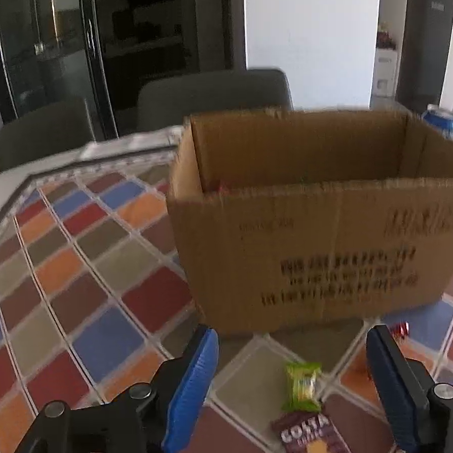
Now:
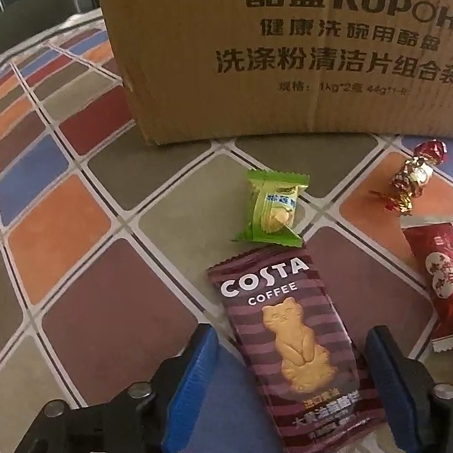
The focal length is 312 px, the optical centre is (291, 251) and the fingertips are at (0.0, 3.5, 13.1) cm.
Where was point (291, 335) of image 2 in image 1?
out of view
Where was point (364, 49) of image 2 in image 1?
[353, 283]
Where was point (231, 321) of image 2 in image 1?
out of view
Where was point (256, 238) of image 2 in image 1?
[295, 407]
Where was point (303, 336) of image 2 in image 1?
out of view
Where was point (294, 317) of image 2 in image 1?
[323, 448]
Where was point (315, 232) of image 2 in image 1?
[327, 397]
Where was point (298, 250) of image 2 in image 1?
[320, 412]
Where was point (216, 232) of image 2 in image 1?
[269, 401]
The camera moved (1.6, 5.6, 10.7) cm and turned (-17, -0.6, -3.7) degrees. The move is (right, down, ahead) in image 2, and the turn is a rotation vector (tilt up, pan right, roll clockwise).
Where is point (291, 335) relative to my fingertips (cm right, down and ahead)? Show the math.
Same point in image 1: out of view, so can't triangulate
Depth by eye: about 11.7 cm
Right of the camera = (x - centre x) * depth / focal length = (291 - 291) * 11.7 / 312 = 0.0 cm
Down from the camera = (y - centre y) * depth / focal length = (335 - 251) * 11.7 / 312 = 3.1 cm
Offset = (right, down, depth) - fingertips = (0.0, 3.1, 11.7) - (0.0, 3.5, 13.1) = (0.0, -0.4, -1.4) cm
Between the fingers? yes
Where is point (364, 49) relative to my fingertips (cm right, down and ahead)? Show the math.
Same point in image 1: (353, 283)
Lens distortion: too large to triangulate
Depth by eye: about 12.7 cm
Right of the camera: about 3.6 cm
Down from the camera: about -9.9 cm
Offset = (right, down, depth) - fingertips = (3.6, -9.9, 12.7) - (0.0, 3.5, 13.1) = (3.6, -13.4, -0.4) cm
Between the fingers? no
